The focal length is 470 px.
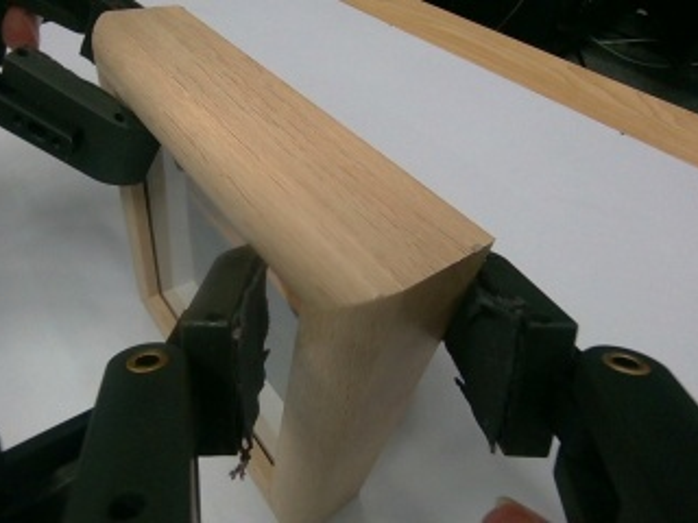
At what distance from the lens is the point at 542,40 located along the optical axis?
1.387 meters

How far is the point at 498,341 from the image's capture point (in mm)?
80

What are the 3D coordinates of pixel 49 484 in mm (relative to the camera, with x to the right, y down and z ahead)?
(-40, 30, 59)

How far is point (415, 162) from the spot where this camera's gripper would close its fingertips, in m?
0.183

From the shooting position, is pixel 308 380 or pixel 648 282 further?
pixel 648 282

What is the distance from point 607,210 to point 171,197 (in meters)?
0.224

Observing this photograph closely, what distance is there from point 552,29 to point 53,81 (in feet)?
5.570

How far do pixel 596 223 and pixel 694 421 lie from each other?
21.2 cm

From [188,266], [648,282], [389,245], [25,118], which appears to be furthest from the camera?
[648,282]

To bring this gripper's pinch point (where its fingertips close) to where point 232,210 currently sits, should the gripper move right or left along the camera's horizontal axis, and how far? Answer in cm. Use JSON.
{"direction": "left", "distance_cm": 2.0}

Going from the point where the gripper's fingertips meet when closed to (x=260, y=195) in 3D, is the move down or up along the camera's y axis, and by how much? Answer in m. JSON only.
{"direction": "up", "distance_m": 0.020}

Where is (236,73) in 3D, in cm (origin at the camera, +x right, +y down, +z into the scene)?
(-2.6, -4.4, 10.7)

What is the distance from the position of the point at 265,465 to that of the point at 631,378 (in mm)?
117

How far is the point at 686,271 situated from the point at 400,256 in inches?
8.58

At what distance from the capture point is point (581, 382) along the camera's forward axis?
0.070 metres

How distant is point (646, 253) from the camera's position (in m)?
0.240

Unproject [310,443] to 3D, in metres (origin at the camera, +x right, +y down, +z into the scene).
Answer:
(-0.008, 0.037, 0.096)

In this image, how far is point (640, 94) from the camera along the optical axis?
37.0 cm

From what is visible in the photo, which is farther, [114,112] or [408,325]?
[114,112]

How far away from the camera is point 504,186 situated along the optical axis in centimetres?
26.8

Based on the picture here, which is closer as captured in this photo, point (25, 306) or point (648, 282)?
point (25, 306)

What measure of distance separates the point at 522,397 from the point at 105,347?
0.177 m

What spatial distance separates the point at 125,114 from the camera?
0.116m

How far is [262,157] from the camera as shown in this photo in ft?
0.280

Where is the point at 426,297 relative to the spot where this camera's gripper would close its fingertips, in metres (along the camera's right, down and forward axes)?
(0.013, -0.003, -0.035)

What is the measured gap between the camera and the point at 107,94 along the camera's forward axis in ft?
0.379

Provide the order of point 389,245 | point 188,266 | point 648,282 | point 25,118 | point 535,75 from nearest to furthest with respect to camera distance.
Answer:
point 389,245
point 25,118
point 188,266
point 648,282
point 535,75
